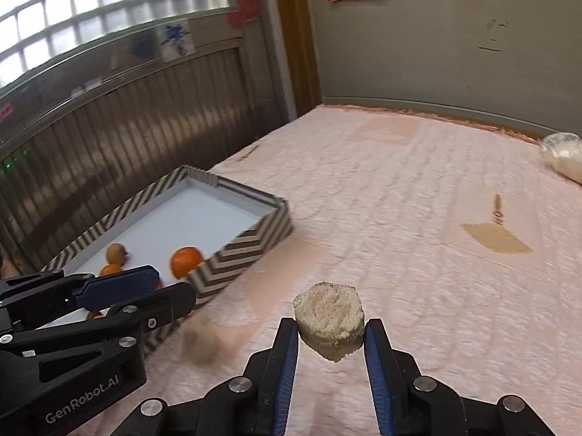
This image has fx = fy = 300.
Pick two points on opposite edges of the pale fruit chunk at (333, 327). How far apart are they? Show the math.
Real span: about 3.5 cm
Endpoints: (317, 282), (344, 357)
Apparent span = sqrt((344 - 317)^2 + (357 - 282)^2) = 80 px
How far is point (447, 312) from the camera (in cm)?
20.2
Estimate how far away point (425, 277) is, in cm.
22.9
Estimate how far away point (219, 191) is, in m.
0.35
